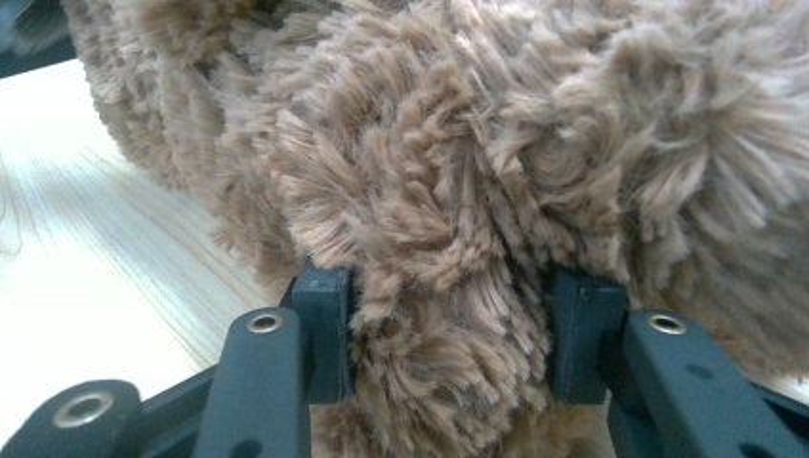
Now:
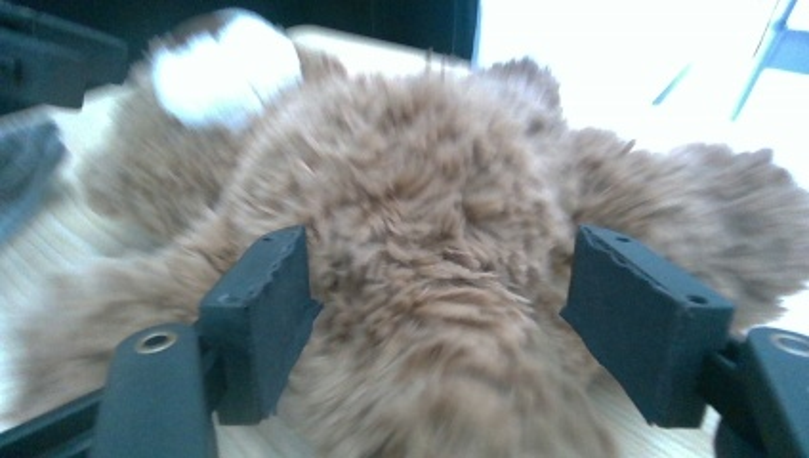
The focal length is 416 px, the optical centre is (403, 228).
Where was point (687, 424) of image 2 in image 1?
on the gripper
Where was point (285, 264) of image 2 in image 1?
on the gripper
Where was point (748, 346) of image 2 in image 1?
on the gripper
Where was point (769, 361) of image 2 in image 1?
on the gripper
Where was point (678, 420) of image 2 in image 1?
on the gripper
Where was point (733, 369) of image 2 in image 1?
on the gripper
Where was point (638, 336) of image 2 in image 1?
on the gripper
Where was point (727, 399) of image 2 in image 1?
on the gripper
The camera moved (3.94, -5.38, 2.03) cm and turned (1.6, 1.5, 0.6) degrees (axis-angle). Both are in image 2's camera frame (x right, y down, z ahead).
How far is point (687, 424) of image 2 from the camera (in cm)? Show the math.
Same point in image 1: it moves with the camera, so can't triangulate
Depth by eye ≈ 7.2 cm
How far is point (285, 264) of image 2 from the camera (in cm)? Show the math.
Same point in image 1: it moves with the camera, so can't triangulate
Depth by eye ≈ 8.3 cm
